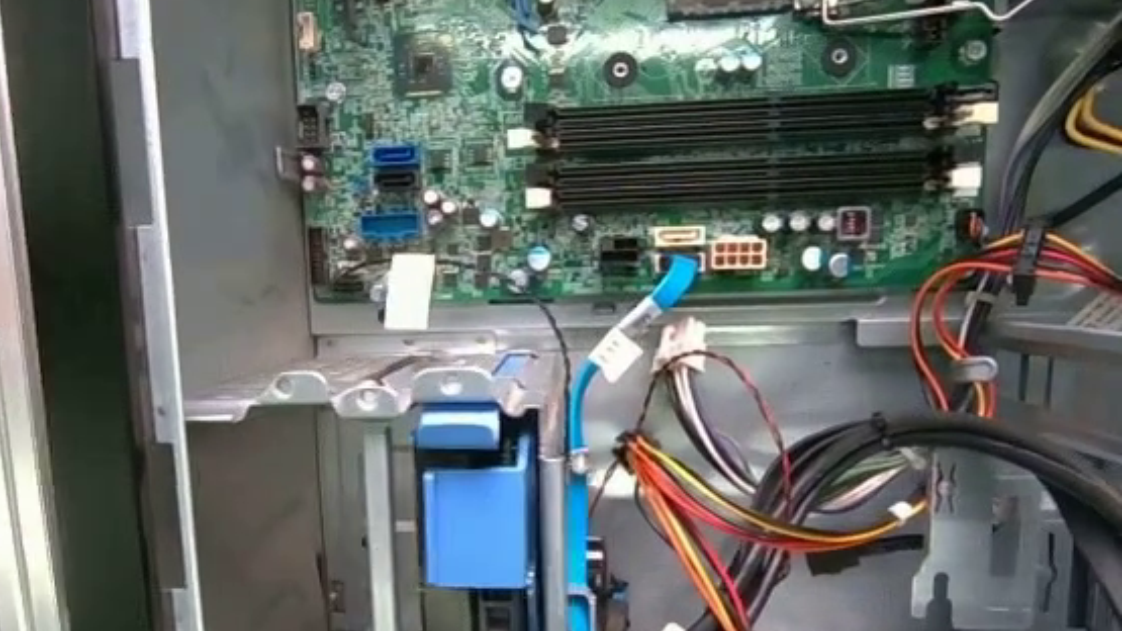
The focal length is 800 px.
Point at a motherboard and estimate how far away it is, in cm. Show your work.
Position in the image: (558, 96)
Edges: (300, 102), (993, 102)
Size in pixels = 993 - 300 = 693 px
Real size ≈ 23.8 cm
Distance from the camera = focal length · real size / size in pixels = 800 · 23.8 / 693 = 27.5 cm
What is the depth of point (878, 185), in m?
0.277
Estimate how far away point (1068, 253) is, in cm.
24.2
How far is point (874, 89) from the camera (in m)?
0.274
